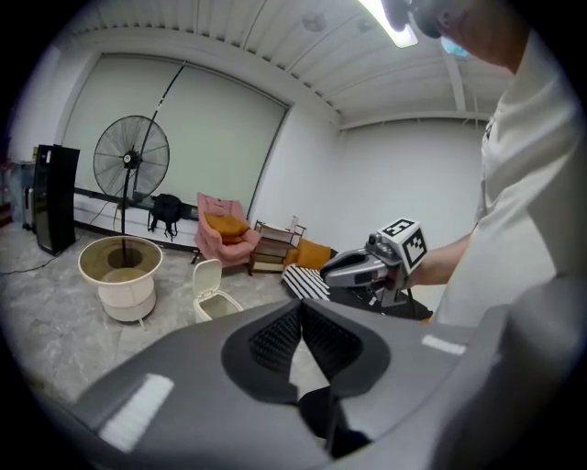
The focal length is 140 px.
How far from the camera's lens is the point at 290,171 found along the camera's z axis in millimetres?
2044

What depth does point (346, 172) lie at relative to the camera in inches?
82.99

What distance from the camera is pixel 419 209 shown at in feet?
3.943

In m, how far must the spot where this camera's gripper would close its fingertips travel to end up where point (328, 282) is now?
0.125

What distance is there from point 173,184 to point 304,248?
202.0cm

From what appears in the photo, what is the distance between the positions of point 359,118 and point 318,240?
7.219 ft

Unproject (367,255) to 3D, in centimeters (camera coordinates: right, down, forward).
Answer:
(13.5, 4.2, 23.8)

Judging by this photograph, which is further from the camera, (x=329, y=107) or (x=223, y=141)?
(x=329, y=107)

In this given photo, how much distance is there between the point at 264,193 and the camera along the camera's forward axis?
197.6 cm

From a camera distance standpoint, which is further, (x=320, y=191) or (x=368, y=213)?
(x=320, y=191)

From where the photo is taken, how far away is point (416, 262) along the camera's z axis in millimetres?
187

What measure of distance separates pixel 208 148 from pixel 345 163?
215.1 cm

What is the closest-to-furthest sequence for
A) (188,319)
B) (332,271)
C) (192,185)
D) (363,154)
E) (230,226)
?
(332,271) → (188,319) → (230,226) → (192,185) → (363,154)

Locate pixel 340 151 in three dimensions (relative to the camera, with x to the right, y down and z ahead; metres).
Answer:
(0.842, -1.508, 2.258)

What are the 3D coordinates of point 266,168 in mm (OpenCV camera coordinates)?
(-428, -977, 1958)

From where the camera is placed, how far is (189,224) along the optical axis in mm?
1705

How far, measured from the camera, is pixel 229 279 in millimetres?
1542

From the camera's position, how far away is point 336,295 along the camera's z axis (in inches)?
50.97

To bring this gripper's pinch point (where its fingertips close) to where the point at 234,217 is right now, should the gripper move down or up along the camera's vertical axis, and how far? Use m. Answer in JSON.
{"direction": "up", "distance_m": 0.269}

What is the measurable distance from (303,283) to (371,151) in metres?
2.107

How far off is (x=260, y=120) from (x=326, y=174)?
1441 millimetres

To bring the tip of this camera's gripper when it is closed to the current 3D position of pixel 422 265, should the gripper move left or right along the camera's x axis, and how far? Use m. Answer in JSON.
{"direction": "right", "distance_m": 0.238}

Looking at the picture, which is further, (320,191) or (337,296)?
(320,191)

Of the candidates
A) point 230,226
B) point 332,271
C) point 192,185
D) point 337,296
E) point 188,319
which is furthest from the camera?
point 192,185

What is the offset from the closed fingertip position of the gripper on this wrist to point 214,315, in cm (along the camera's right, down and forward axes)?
(-55.5, 50.6, 67.1)

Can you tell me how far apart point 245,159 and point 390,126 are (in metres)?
2.267

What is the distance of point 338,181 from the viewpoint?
2.203 metres
